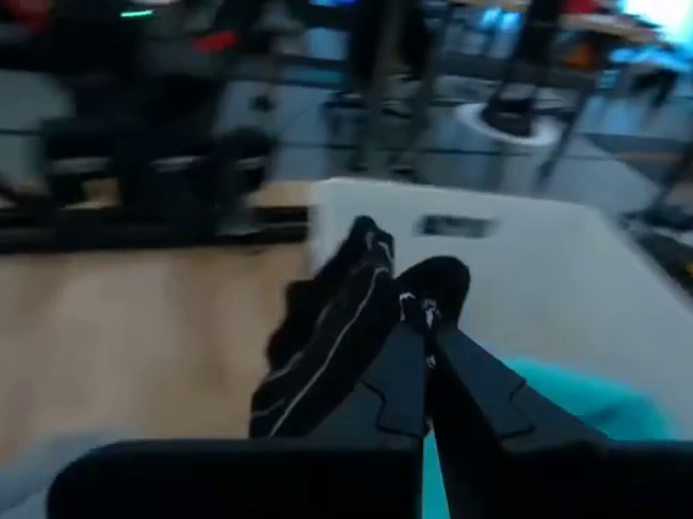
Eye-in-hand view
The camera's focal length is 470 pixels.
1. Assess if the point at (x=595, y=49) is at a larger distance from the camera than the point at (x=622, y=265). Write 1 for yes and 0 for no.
1
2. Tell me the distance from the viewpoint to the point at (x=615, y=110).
Roughly 3.45 m.
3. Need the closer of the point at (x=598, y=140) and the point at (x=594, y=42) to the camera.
That would be the point at (x=594, y=42).
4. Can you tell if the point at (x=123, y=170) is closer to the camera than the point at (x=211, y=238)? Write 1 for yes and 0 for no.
1
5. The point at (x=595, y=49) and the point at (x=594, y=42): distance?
They're about 0.04 m apart.
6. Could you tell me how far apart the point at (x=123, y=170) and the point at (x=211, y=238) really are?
Around 0.33 m.
